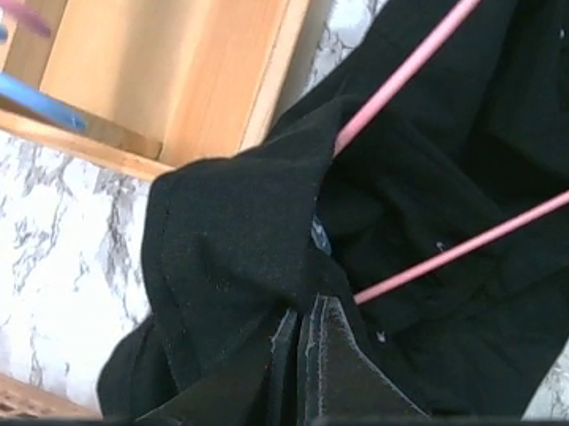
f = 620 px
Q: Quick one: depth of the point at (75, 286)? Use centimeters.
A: Close to 53.7 centimeters.
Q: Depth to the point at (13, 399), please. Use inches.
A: The camera is 20.1 inches from the point at (13, 399).
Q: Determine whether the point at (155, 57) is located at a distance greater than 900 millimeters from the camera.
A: No
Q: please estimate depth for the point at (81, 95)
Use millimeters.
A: Approximately 538 millimeters.
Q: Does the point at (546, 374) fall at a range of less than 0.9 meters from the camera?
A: Yes
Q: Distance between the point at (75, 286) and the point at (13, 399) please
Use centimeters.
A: Just about 10.2 centimeters.
